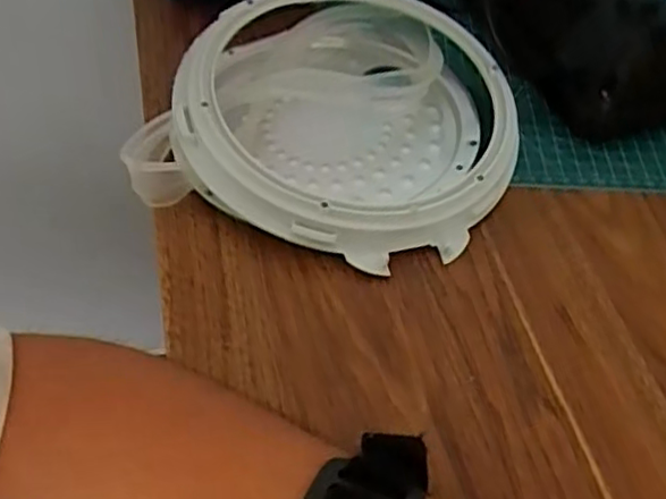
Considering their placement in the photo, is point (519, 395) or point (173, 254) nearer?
point (519, 395)

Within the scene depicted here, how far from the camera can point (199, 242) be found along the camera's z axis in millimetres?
392

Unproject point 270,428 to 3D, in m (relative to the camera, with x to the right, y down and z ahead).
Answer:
(-0.022, 0.062, 0.256)

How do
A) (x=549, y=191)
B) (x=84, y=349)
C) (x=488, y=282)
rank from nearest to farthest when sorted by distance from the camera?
(x=84, y=349) < (x=488, y=282) < (x=549, y=191)

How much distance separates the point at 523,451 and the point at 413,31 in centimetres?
30.4

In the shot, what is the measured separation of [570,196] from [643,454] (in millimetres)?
153

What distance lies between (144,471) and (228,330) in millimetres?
104

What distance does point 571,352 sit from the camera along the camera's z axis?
1.155 ft

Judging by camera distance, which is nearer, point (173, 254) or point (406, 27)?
point (173, 254)

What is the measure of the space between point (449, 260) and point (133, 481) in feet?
0.642

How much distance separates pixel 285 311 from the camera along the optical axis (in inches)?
14.46

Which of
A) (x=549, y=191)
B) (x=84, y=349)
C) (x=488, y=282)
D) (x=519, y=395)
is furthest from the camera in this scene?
(x=549, y=191)

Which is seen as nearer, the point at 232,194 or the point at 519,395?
the point at 519,395

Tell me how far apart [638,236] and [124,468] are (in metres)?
0.292

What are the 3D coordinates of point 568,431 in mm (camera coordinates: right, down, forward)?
(105, 81, 328)

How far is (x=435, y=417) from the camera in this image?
13.22 inches

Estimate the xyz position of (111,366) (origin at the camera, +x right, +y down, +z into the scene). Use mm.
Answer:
(-86, 46, 290)

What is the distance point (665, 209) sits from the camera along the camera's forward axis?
41.9 cm

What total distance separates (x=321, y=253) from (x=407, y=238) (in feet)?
0.149

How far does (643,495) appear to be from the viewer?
1.025ft

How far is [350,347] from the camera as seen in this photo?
13.99 inches

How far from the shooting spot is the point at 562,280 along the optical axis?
0.375m

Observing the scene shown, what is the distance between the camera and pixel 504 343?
35.3 centimetres
